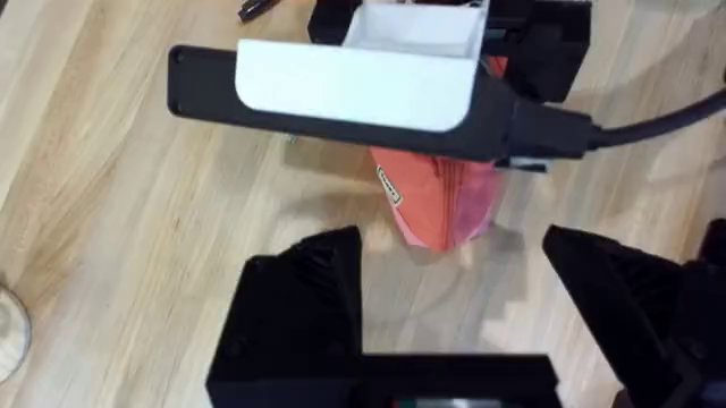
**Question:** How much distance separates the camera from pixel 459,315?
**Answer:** Pixel 459,315 sits about 15.0 in away.

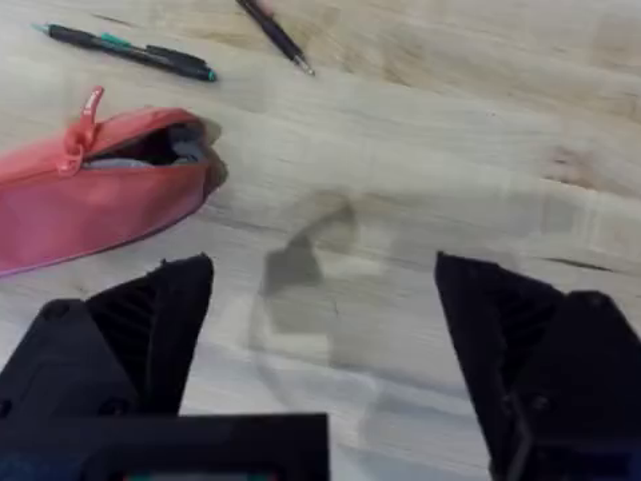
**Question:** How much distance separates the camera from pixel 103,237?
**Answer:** Pixel 103,237 sits about 13.4 in away.

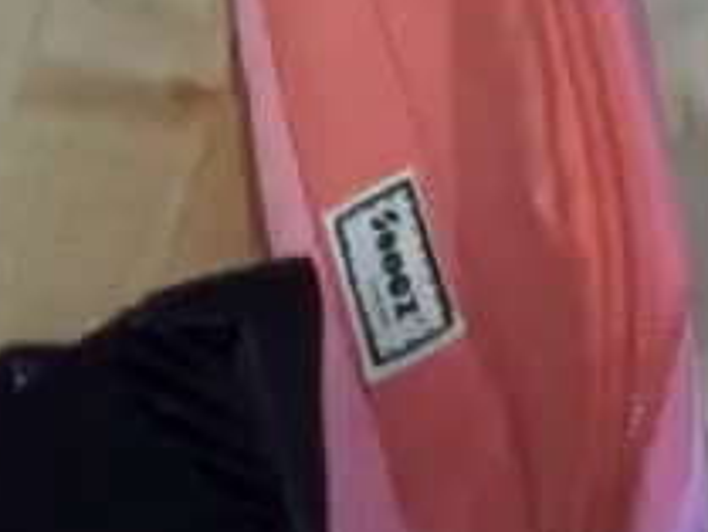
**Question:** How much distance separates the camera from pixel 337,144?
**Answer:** Pixel 337,144 sits about 9.1 in away.

